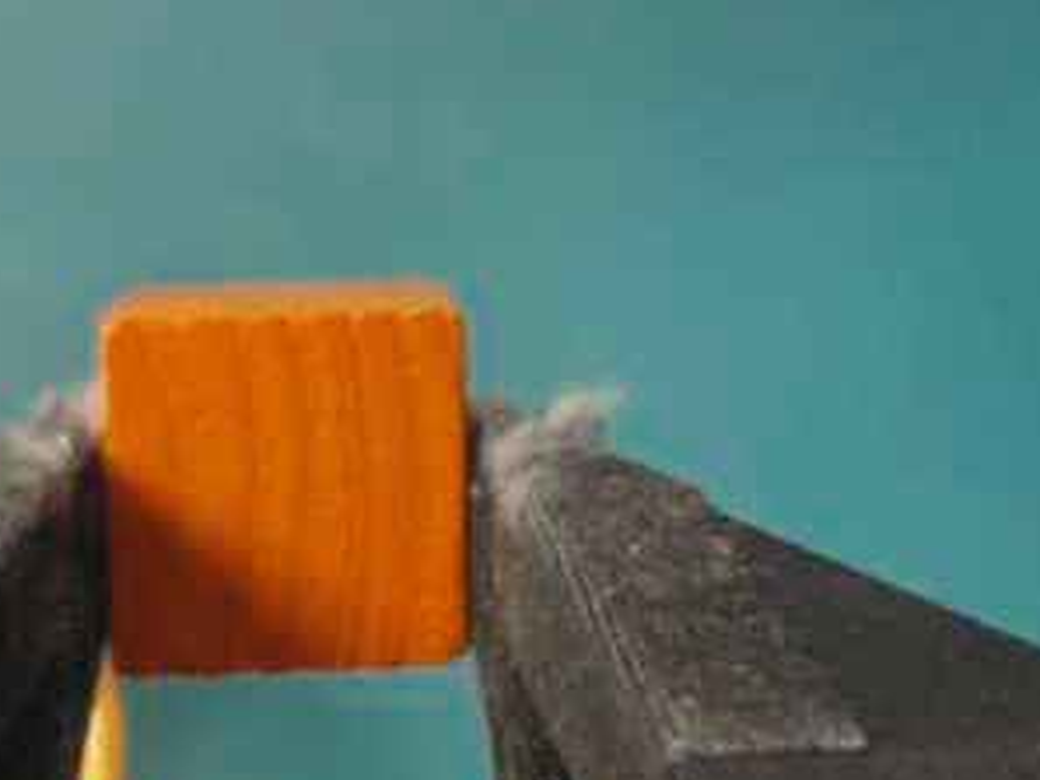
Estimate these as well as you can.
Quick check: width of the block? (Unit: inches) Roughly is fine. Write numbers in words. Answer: One inch.
